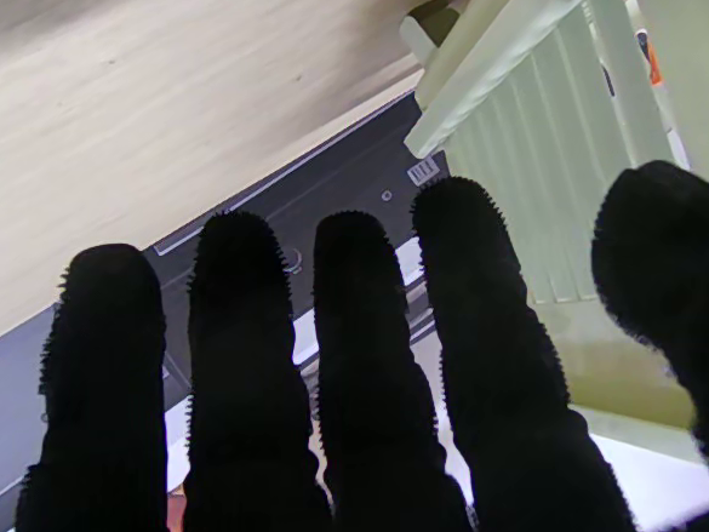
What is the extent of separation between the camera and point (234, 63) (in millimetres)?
275

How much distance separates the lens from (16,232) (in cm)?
30.0

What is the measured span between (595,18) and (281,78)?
0.555ft

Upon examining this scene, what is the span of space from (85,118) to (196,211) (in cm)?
25.0

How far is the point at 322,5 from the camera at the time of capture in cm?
27.3

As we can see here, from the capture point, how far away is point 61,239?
35.2 cm

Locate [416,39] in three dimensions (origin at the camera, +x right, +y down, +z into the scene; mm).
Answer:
(34, -124, 359)

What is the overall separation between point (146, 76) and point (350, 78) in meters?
0.193

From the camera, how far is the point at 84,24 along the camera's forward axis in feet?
0.601

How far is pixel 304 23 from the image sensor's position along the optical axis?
0.910 feet

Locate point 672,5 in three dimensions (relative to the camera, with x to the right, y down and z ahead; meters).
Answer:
(0.084, -0.069, 0.172)

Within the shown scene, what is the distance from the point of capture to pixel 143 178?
0.338 meters

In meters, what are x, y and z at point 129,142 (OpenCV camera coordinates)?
(-0.095, -0.053, 0.281)

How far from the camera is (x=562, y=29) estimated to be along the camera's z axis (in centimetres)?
21.8

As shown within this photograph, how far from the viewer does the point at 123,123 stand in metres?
0.261
